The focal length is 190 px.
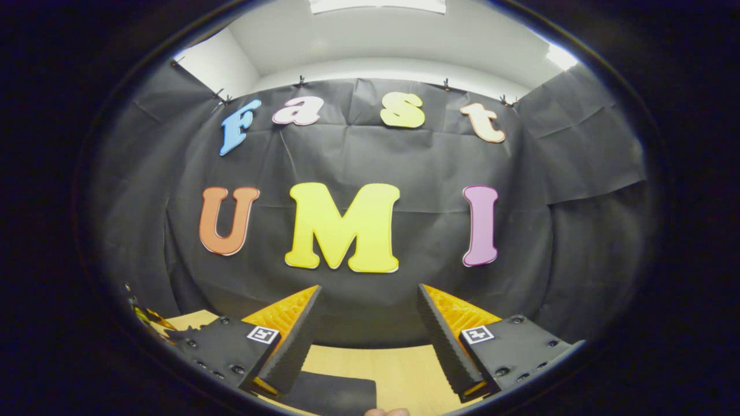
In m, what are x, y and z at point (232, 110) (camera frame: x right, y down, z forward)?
(-1.025, -0.855, 0.867)

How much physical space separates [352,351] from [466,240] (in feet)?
2.099

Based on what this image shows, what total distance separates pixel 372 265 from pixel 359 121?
76.9 centimetres

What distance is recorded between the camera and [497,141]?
73.6cm

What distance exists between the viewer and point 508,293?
533 mm

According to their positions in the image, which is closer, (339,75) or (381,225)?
(381,225)

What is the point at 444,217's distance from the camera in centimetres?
63.5

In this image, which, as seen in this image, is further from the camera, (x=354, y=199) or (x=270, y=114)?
(x=270, y=114)

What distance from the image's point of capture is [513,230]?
1.962 feet

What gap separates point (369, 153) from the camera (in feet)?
2.492

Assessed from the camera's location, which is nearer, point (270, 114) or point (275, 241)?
point (275, 241)

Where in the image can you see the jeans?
[332, 396]

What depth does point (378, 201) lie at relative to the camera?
0.664 m

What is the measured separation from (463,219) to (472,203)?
7.7 cm

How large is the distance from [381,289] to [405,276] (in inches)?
3.67

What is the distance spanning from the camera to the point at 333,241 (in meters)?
0.615

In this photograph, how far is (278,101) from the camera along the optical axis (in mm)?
912

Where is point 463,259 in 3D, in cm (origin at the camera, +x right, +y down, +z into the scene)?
(32.7, 18.9, 57.7)

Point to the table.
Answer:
(404, 370)
